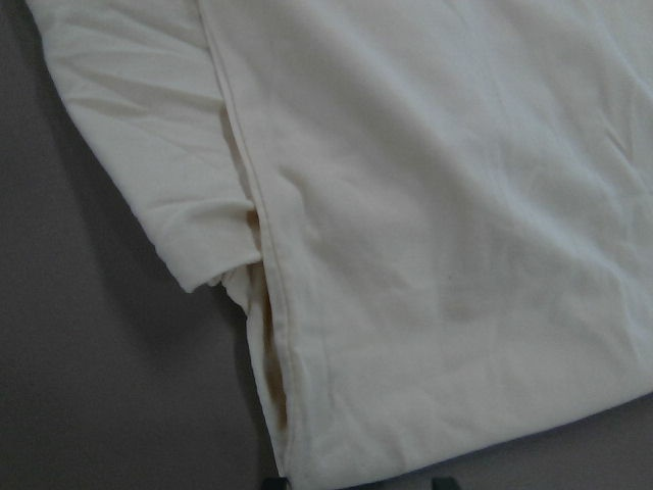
Along the camera's viewing axis, how much farther is point <628, 144> than point <242, 355> in centimetres? Reply in plain English.
Looks like 5.6 centimeters.
Along the camera's viewing axis, how much farther is point <623, 214> than point <246, 387> in centimetres? Reply in plain English.
Looks like 5.5 centimeters.
How far back from the lens is point <615, 381> in centimetres? Reply in plain English.
About 20.3 centimeters from the camera.
how far away is point <348, 291> from the camera in this shot
Report lengths in centimetres. Reply in plain English.
It's about 17.5 centimeters away.
Is point <515, 371> out past 9 centimeters from the camera? (yes/no)
yes
